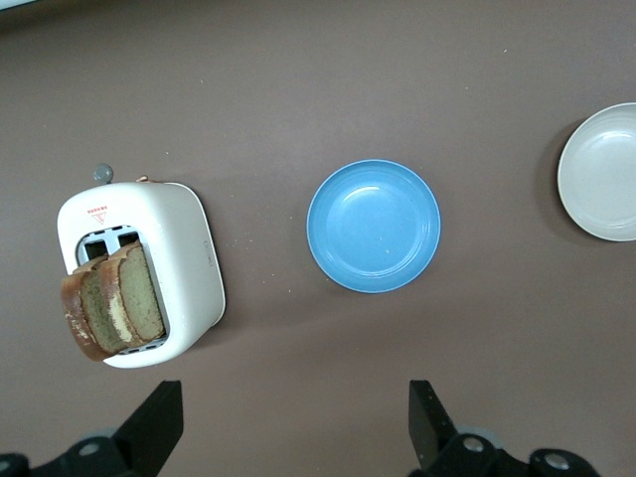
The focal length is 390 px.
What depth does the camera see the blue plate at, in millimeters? 589 mm
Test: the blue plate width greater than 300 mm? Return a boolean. false
